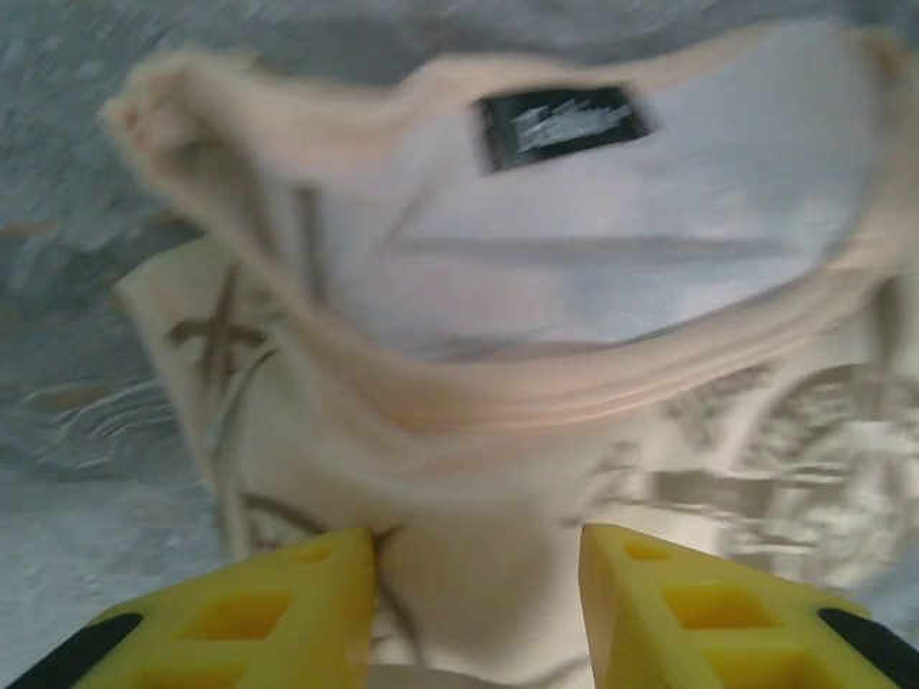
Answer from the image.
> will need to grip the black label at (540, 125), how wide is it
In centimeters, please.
1.5 centimeters.
